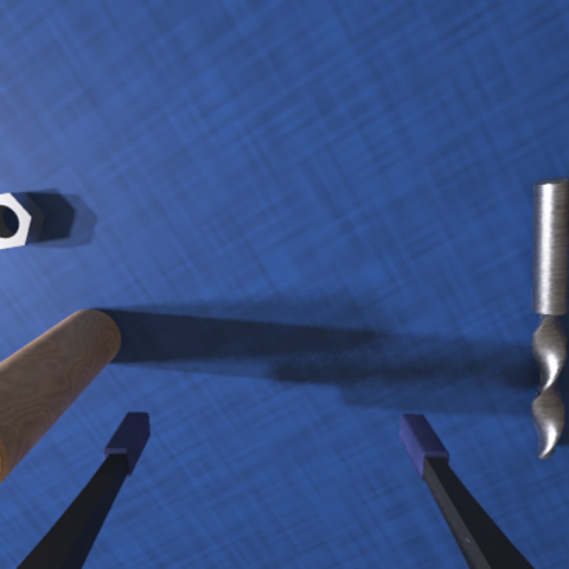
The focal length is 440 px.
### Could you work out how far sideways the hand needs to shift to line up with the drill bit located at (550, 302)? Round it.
Right 4 inches.

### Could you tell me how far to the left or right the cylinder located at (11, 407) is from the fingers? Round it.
Left 3 inches.

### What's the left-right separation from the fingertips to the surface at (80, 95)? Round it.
Left 3 inches.

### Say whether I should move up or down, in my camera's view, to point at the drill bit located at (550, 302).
Up.

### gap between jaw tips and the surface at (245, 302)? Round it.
2 inches.

